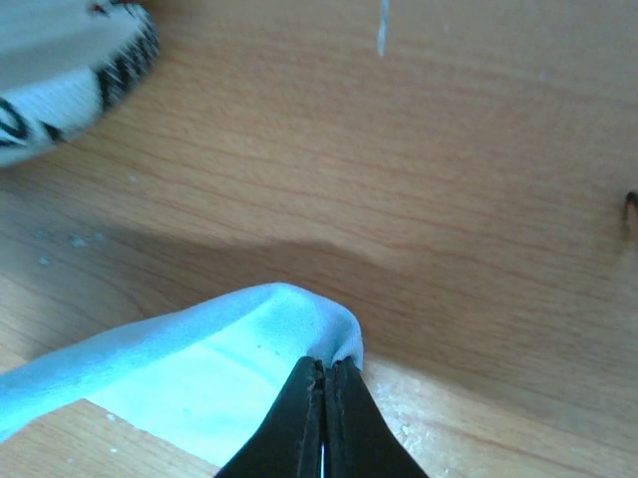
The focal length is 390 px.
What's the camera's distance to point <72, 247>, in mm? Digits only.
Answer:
131
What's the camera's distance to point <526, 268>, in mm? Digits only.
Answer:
93
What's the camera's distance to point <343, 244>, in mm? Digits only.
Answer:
105
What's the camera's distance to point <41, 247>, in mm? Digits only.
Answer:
135
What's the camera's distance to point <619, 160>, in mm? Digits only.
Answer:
85
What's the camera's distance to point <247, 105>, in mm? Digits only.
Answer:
107
